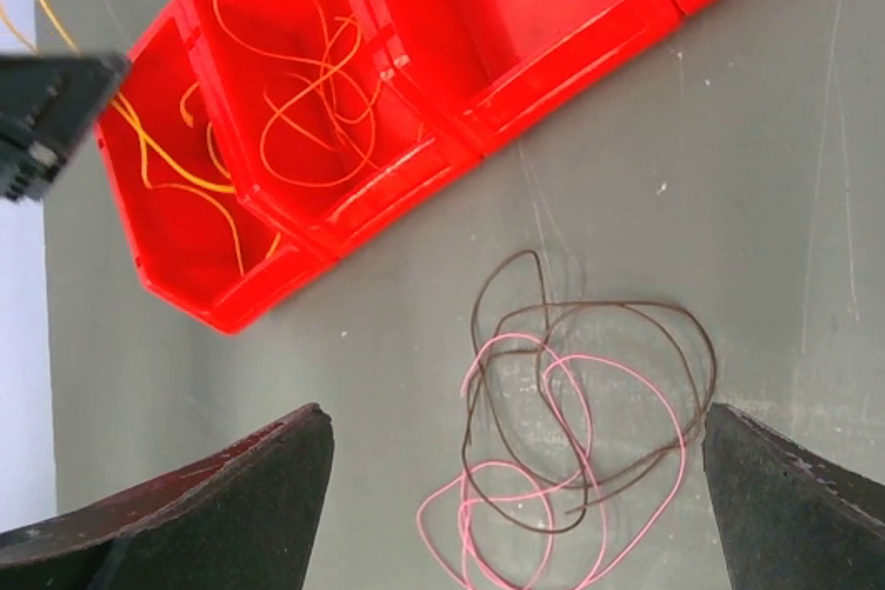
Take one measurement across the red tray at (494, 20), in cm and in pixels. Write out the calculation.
Actual size: about 13.9 cm
Edges: (370, 39), (659, 39)
Size in the image = 659 - 370 = 289 px
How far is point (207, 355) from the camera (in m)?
0.524
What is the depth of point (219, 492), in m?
0.093
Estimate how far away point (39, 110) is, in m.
0.353
